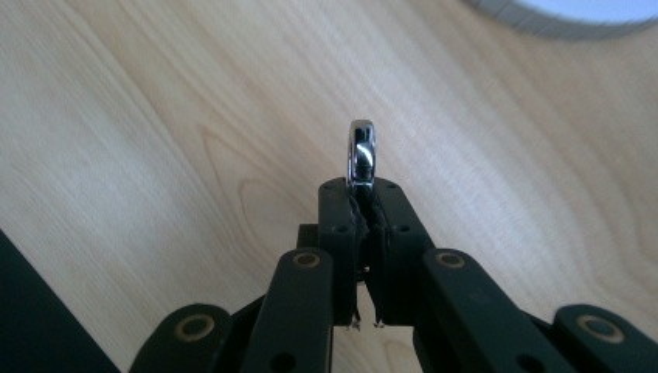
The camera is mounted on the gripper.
Operator: is pixel (469, 117) closer than 10 centimeters to the camera
Robot: No
Operator: is pixel (545, 255) closer than 20 centimeters to the camera
Robot: Yes
Operator: is pixel (547, 303) closer than 10 centimeters to the camera
Robot: No
Operator: is pixel (391, 160) closer than 29 centimeters to the camera
Robot: Yes
